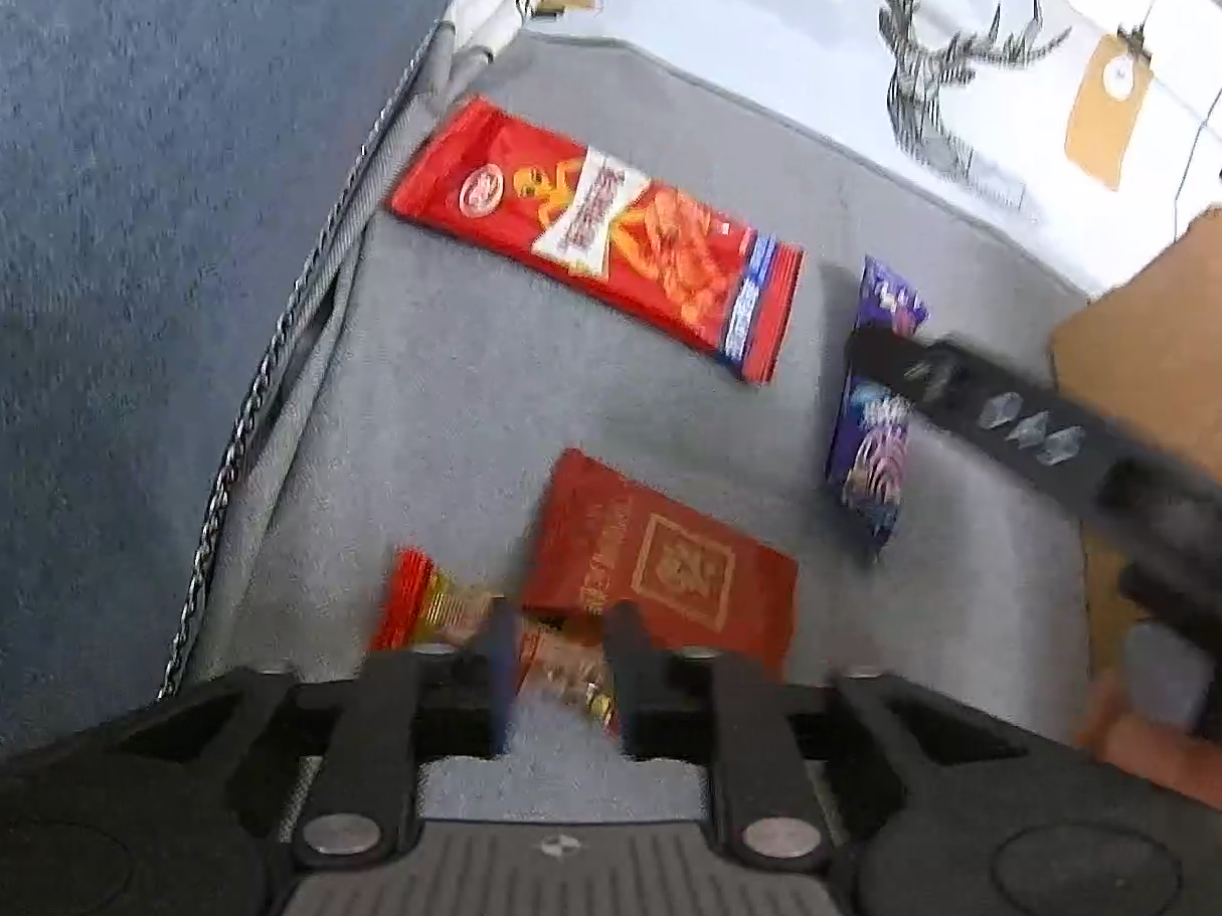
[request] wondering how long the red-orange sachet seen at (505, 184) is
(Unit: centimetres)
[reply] 14.2 cm
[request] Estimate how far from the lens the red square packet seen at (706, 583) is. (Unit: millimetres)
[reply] 203 mm
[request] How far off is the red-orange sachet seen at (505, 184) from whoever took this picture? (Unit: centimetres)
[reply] 24.8 cm
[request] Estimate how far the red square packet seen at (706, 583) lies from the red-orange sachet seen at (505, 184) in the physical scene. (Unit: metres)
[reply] 0.149 m
